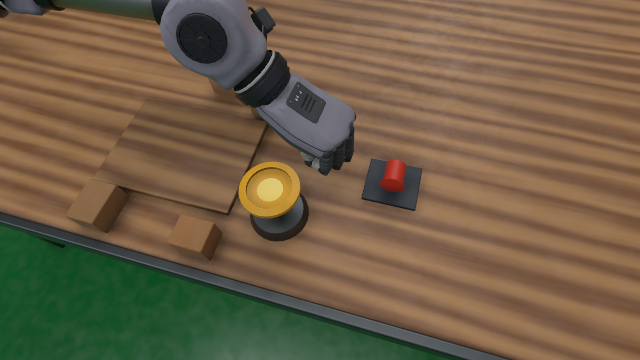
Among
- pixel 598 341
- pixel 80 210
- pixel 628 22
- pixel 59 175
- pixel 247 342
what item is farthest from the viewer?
pixel 247 342

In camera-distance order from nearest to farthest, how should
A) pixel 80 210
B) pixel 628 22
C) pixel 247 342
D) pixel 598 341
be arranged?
1. pixel 598 341
2. pixel 80 210
3. pixel 628 22
4. pixel 247 342

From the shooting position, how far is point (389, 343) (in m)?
1.235

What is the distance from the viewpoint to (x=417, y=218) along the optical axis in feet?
2.065

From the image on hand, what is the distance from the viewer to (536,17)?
0.867 metres

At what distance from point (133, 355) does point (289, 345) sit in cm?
57.1

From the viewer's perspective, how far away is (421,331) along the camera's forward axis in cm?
54.1

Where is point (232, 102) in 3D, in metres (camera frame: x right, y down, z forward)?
(-0.199, -0.176, 0.795)

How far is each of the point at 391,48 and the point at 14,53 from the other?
0.990 m

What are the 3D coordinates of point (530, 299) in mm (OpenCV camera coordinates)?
(332, 189, 551)

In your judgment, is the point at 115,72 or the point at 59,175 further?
the point at 115,72

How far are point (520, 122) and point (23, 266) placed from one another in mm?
1879

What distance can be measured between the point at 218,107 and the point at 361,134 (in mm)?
329

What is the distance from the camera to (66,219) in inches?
26.57

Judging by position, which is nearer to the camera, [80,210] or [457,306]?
[457,306]

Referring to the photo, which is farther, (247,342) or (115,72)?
(247,342)

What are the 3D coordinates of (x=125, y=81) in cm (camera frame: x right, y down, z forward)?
(-47.3, -24.0, 85.0)

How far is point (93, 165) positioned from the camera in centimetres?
73.3

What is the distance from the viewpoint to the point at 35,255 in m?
1.487

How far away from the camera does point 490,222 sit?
61.7 centimetres

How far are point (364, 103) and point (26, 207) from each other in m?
0.720

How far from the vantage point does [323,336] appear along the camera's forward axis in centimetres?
126.0

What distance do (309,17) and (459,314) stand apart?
2.567 feet
